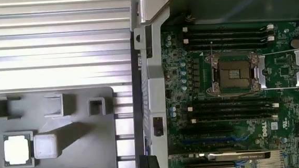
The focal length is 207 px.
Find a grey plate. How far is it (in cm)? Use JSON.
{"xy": [95, 148], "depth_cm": 37.2}
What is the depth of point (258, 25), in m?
0.36
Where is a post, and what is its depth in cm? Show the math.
Pixel: (47, 146)
Endpoints: (44, 135), (46, 158)
Size in pixels = sqrt((46 - 44)^2 + (158 - 135)^2) = 23 px
Actual size ≈ 2.7 cm
Depth = focal length * actual size / size in pixels = 207 * 2.7 / 23 = 24.3 cm
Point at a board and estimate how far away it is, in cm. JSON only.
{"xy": [225, 127], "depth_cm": 36.1}
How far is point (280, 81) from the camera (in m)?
0.36
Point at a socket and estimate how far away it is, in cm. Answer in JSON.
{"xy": [233, 73], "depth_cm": 36.1}
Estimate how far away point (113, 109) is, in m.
0.38
